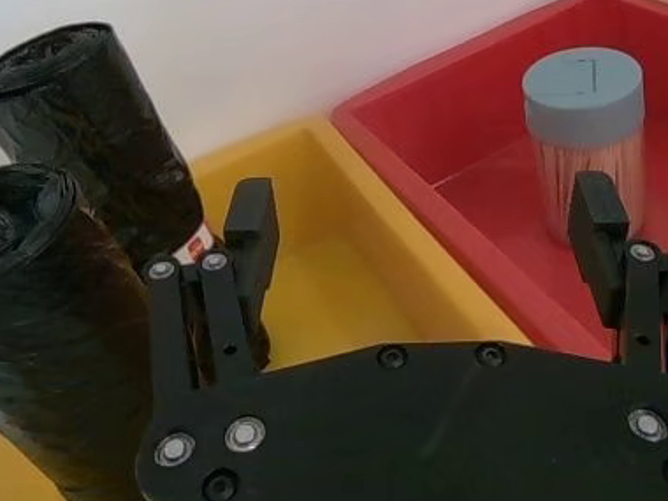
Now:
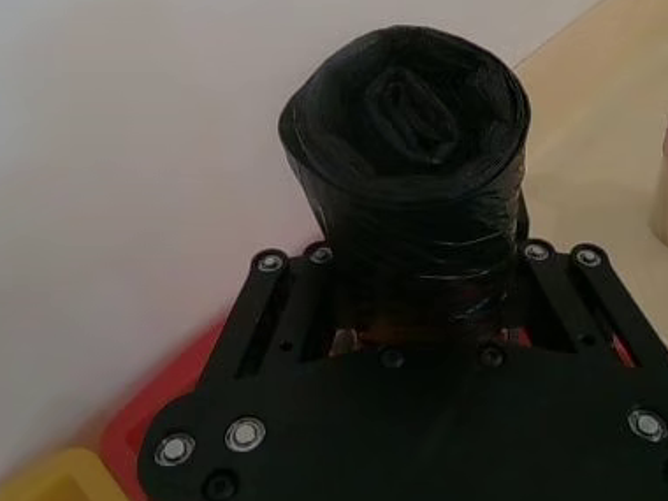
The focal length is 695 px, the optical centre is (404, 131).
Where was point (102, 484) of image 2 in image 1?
[328, 136]
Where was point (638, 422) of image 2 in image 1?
on the gripper
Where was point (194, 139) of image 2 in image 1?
out of view
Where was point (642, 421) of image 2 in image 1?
on the gripper
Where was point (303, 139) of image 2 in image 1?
on the gripper
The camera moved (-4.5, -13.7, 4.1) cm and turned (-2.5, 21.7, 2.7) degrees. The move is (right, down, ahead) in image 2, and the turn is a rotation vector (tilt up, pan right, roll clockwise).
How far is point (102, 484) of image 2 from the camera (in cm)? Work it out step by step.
Match in image 1: (328, 136)
Lens distortion: small
Corrected for the turn = (328, 136) rotated by (2.5, -21.7, -2.7) degrees = (35, 115)
Parallax in y = 115 - 484 = -369 px
Pixels from centre = 115 - 131 = -16 px
Depth = (focal length · move down - pixels from centre · move ahead) / parallax = (695 · (-13.7) - (-16) · 4.1) / (-369) = (-9521.5 - (-65.6)) / (-369) = -9455.9 / (-369) = 25.6 cm
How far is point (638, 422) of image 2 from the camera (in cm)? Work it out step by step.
Match in image 1: it moves with the camera, so can't triangulate
Depth ≈ 11.1 cm
